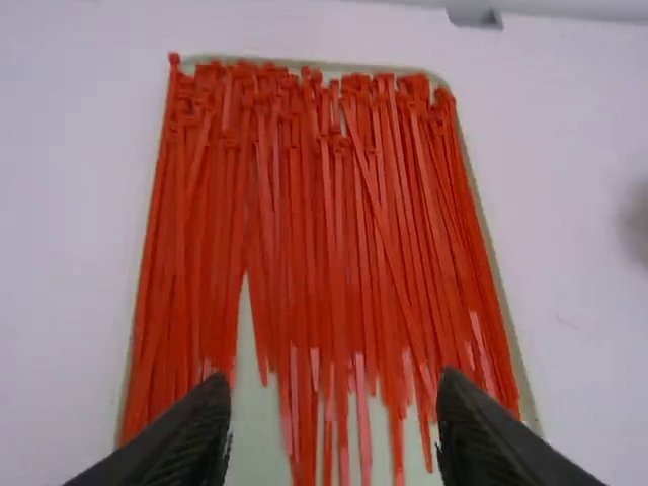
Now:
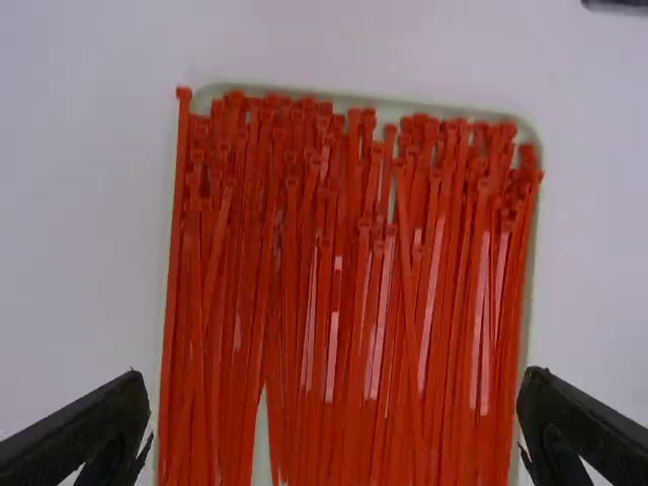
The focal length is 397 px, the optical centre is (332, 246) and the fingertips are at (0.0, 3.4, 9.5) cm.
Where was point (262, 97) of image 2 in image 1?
[234, 65]
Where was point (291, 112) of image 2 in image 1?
[256, 73]
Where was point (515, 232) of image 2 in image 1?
[446, 134]
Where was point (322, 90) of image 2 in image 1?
[279, 58]
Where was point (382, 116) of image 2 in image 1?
[326, 75]
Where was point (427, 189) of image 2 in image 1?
[370, 115]
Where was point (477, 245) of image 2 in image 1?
[418, 145]
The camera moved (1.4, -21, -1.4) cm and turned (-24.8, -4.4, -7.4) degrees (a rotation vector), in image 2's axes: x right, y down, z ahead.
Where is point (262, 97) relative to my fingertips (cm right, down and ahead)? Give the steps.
In image 1: (234, 65)
Lens distortion: small
With the camera's turn undone = (234, 65) rotated by (24.8, 4.4, 7.4) degrees = (281, -225)
Parallax in y = -225 - 97 = -322 px
Pixels from centre = -225 - 246 = -471 px
Depth = (focal length · move down - pixels from centre · move ahead) / parallax = (397 · (-21) - (-471) · (-1.4)) / (-322) = (-8337 - 659.4) / (-322) = -8996.4 / (-322) = 27.9 cm
Right of the camera = (x - centre x) · depth / focal length = (262 - 332) · 27.9 / 397 = -4.9 cm
Down from the camera = (y - centre y) · depth / focal length = (97 - 246) · 27.9 / 397 = -10.5 cm
From the fingertips = (right, down, depth) - fingertips = (-4.9, -10.5, 27.9) - (0.0, 3.4, 9.5) = (-4.9, -13.9, 18.4) cm
Would the fingertips close on that exact spot? no
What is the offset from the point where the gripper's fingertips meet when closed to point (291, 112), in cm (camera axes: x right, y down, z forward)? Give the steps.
In image 1: (256, 73)
Lens distortion: small
With the camera's turn undone = (256, 73) rotated by (24.8, 4.4, 7.4) degrees = (310, -207)
Parallax in y = -207 - 112 = -319 px
Pixels from centre = -207 - 246 = -453 px
Depth = (focal length · move down - pixels from centre · move ahead) / parallax = (397 · (-21) - (-453) · (-1.4)) / (-319) = (-8337 - 634.2) / (-319) = -8971.2 / (-319) = 28.1 cm
Right of the camera = (x - centre x) · depth / focal length = (291 - 332) · 28.1 / 397 = -2.9 cm
Down from the camera = (y - centre y) · depth / focal length = (112 - 246) · 28.1 / 397 = -9.5 cm
From the fingertips = (right, down, depth) - fingertips = (-2.9, -9.5, 28.1) - (0.0, 3.4, 9.5) = (-2.9, -12.9, 18.6) cm
Would the fingertips close on that exact spot? no
